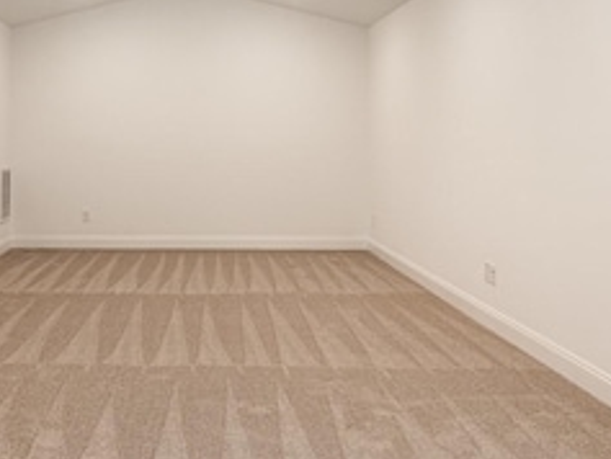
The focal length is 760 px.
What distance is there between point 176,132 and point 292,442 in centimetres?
544

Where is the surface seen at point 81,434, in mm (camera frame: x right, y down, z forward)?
(-896, 797, 2997)

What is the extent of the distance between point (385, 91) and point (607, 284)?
4196 mm

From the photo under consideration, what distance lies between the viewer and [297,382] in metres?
3.78

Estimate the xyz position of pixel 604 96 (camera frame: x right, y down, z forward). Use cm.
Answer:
(130, -61, 359)

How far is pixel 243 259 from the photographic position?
757 centimetres

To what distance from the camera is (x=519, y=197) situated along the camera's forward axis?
4.57 metres

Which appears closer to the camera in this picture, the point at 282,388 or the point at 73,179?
the point at 282,388

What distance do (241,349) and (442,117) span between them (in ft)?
8.52

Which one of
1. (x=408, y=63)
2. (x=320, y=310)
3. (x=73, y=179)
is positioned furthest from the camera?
(x=73, y=179)

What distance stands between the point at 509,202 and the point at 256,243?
3.84 metres

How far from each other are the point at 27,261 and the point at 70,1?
8.80ft

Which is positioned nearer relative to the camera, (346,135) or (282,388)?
(282,388)

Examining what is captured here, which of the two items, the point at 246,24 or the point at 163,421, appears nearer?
the point at 163,421

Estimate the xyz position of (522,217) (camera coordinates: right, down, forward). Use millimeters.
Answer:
(1181, -93, 4546)

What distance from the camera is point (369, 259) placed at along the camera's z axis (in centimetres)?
782

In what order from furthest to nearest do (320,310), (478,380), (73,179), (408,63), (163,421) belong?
(73,179), (408,63), (320,310), (478,380), (163,421)

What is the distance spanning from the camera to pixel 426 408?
3541 millimetres

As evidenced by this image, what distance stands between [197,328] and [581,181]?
2.31 meters

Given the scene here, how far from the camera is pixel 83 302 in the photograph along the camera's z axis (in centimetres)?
534

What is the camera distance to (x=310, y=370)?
158 inches

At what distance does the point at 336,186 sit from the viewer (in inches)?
325

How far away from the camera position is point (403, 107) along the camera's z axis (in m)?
6.91
